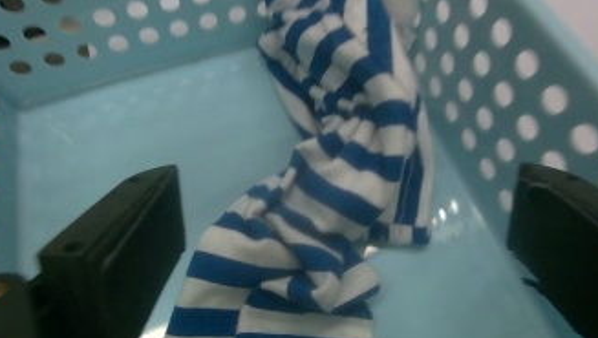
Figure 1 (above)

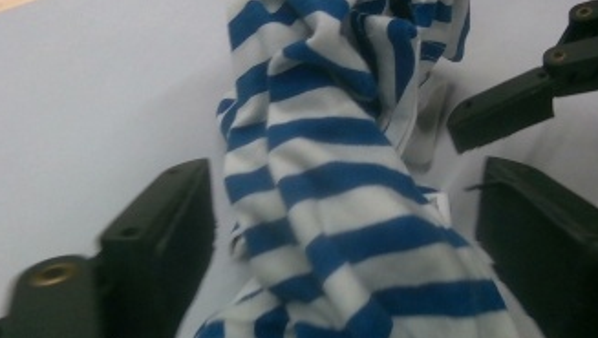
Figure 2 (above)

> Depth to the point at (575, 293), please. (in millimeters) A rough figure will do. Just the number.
61
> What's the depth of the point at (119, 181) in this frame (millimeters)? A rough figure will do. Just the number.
185
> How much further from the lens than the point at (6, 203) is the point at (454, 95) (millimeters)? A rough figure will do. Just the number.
53
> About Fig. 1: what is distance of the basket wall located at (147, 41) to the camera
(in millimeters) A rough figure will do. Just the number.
196
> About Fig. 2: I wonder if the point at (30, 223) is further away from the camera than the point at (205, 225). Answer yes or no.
Yes
